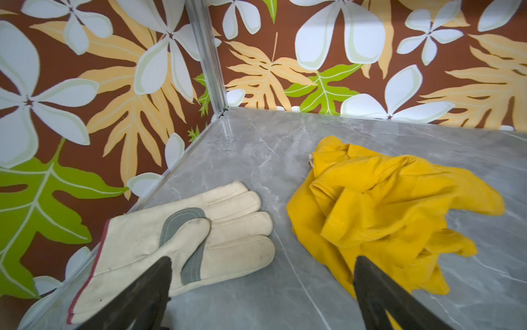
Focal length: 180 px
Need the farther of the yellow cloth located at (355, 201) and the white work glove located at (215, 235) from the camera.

The white work glove.

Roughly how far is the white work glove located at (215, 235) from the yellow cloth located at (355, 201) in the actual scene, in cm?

Around 18.7 centimeters.

